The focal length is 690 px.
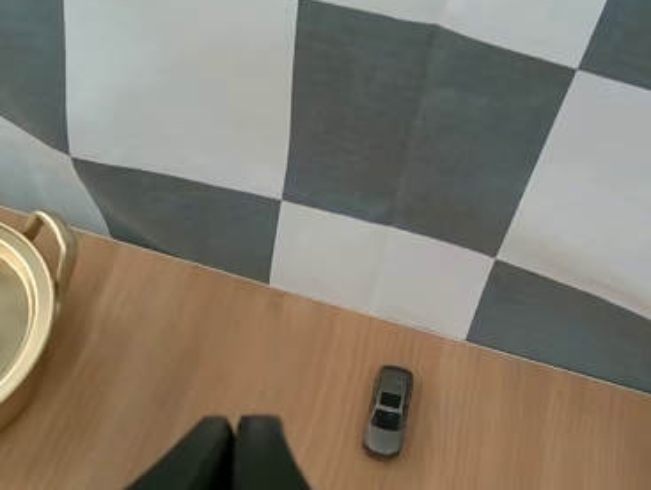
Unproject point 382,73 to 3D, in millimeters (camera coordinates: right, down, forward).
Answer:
(33, -99, 400)

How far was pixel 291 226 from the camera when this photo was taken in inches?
19.82

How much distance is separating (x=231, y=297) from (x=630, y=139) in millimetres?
300

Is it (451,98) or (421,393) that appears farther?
(421,393)

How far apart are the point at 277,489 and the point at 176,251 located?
1.532ft

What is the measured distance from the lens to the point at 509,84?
0.378m

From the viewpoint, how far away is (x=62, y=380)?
479 millimetres

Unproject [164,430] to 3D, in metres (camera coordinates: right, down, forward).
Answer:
(-0.110, 0.126, 0.464)

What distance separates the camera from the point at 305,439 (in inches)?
18.43

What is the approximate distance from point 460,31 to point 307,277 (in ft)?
0.747

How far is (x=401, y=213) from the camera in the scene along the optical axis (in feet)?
1.549

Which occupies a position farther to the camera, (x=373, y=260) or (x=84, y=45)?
(x=373, y=260)

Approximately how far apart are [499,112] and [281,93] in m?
0.134

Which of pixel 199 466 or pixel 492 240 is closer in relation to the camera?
pixel 199 466

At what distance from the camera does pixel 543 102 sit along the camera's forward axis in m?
0.378

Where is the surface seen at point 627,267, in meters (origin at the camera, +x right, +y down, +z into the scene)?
(0.189, 0.014, 0.432)

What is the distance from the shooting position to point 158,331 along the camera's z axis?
507mm

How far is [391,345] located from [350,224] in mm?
98

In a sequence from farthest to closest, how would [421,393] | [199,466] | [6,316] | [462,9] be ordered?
[421,393], [6,316], [462,9], [199,466]

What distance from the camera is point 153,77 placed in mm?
449

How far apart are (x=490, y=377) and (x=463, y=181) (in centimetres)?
15.9

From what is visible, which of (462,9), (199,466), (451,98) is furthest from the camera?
(451,98)

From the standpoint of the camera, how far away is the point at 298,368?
1.637ft
